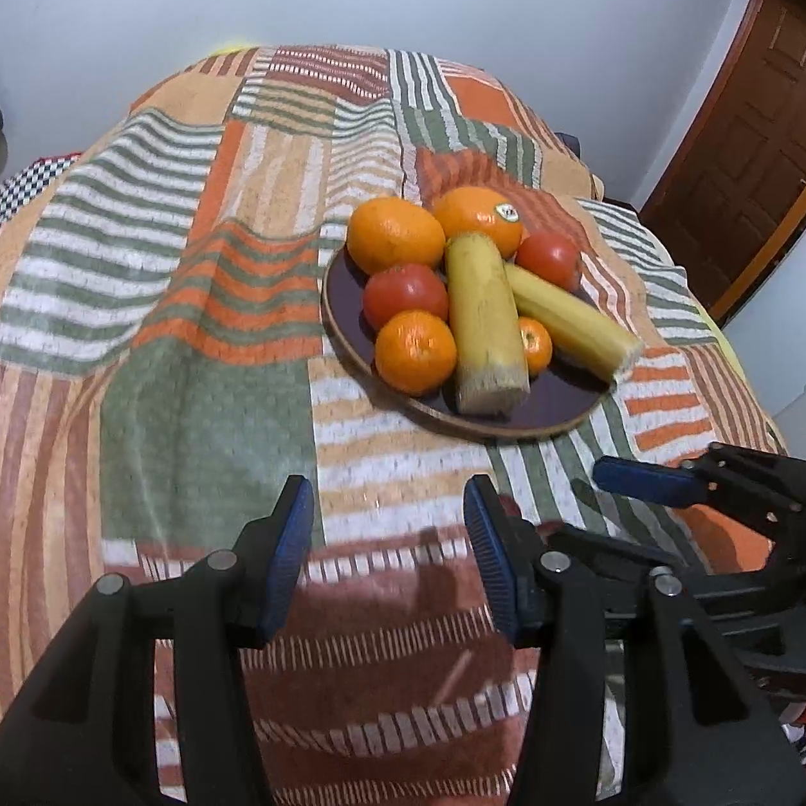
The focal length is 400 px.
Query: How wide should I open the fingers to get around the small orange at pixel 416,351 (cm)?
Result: 3.6 cm
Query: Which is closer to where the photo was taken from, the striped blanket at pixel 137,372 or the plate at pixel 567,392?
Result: the striped blanket
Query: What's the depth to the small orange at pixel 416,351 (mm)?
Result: 169 mm
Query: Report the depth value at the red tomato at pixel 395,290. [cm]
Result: 19.4 cm
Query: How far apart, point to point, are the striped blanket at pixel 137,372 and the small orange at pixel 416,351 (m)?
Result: 0.132 m
